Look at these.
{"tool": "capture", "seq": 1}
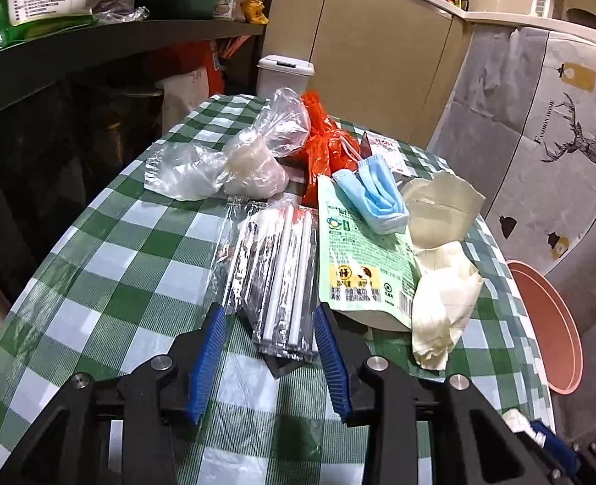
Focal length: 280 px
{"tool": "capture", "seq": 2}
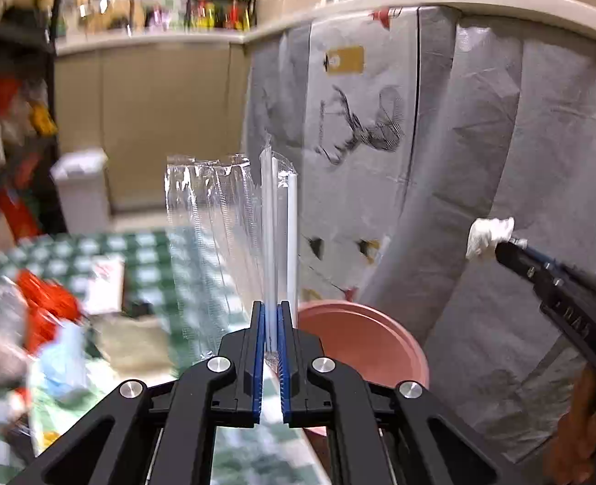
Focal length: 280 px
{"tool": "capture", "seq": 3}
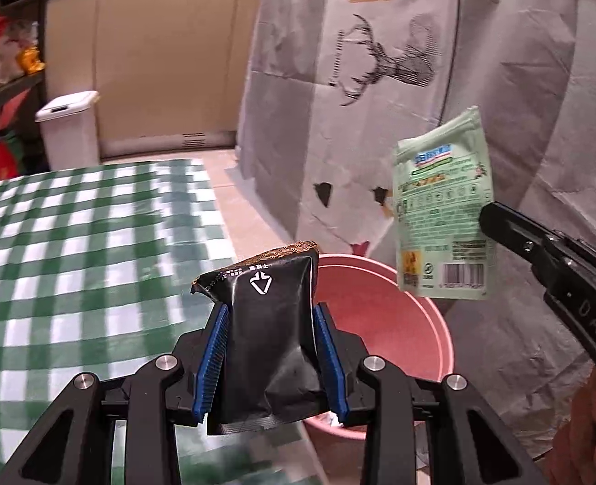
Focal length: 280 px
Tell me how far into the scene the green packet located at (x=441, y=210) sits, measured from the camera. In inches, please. 6.6
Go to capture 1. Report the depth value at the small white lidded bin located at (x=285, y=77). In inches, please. 33.3
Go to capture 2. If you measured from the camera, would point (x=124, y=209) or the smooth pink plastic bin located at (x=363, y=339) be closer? smooth pink plastic bin located at (x=363, y=339)
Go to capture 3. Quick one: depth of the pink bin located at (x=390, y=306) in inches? 15.8
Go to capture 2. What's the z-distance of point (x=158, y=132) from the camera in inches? 40.2
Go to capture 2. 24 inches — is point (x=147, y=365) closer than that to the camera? yes
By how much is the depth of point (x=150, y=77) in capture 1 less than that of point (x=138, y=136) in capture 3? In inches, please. 22.4
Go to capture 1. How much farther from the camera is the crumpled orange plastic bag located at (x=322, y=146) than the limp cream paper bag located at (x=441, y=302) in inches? 3.9
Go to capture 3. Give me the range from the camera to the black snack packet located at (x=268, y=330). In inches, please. 4.7
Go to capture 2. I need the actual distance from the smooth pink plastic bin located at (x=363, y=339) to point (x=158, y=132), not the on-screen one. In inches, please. 43.1
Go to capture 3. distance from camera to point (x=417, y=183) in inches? 7.4
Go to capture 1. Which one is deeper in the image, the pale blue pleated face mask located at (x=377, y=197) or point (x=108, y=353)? pale blue pleated face mask located at (x=377, y=197)
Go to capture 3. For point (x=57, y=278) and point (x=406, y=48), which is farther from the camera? point (x=406, y=48)
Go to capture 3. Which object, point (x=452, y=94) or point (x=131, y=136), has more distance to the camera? point (x=131, y=136)
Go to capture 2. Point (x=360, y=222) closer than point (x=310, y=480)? no
